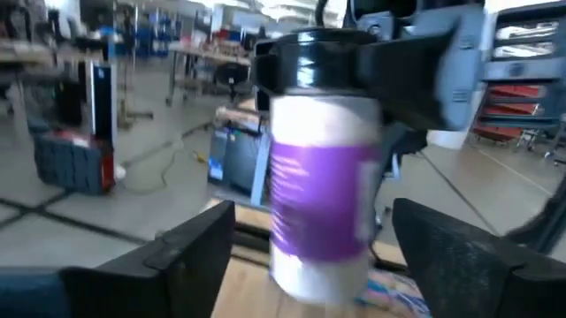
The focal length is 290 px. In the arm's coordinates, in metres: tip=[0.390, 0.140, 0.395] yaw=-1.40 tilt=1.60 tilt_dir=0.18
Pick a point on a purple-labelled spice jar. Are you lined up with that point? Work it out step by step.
Purple-labelled spice jar: at (325, 191)
Going straight down, the gripper lands at: (302, 248)
Offset right in the image ≈ 0.005 m
Offset up in the image ≈ 0.007 m
Image right, in the arm's axes = (cos(yaw), sin(yaw)) = (cos(-1.40), sin(-1.40)) = (0.170, -0.985)
Image up, in the arm's axes = (-sin(yaw), cos(yaw)) = (0.985, 0.170)
Move = offset right × image right + offset up × image up = 0.005 × (0.170, -0.985) + 0.007 × (0.985, 0.170) = (0.008, -0.004) m
New position = tip + move = (0.390, 0.140) + (0.008, -0.004) = (0.398, 0.136) m
Length of the move = √(0.008² + (-0.004)²) = 0.009 m
Lined up (within 0.02 m)? 0.009 < 0.02, so yes
